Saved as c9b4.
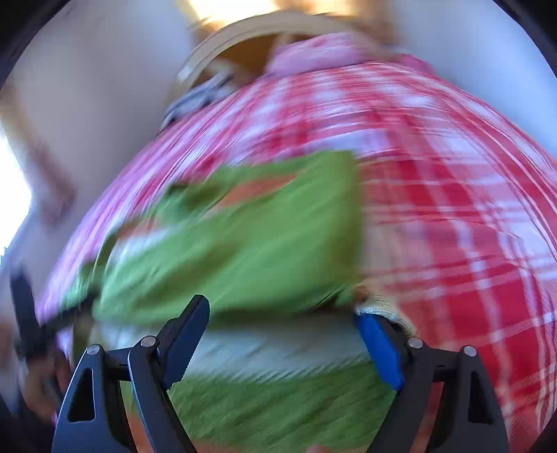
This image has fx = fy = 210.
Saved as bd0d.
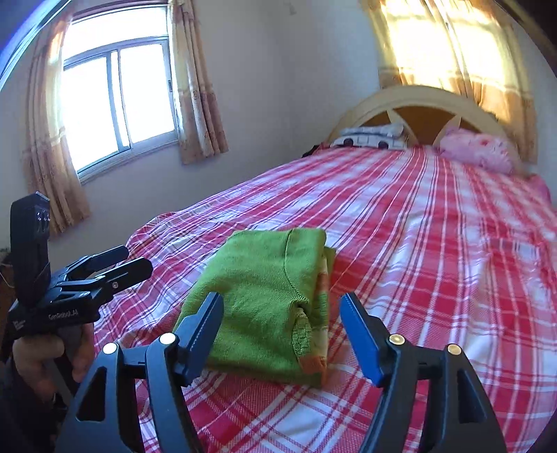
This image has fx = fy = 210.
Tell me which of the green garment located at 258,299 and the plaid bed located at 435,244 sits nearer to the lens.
The green garment

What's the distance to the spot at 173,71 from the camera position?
~106 centimetres

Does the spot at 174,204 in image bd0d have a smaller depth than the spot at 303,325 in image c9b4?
No

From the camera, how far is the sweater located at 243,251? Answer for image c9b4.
~16 centimetres

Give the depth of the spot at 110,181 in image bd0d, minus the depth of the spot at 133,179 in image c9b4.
48 centimetres

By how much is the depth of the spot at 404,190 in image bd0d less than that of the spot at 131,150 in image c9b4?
103 centimetres

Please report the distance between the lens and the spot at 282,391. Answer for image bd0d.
~19 centimetres

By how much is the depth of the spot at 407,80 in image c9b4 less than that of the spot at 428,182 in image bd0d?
24 centimetres

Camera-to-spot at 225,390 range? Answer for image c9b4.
~10 centimetres

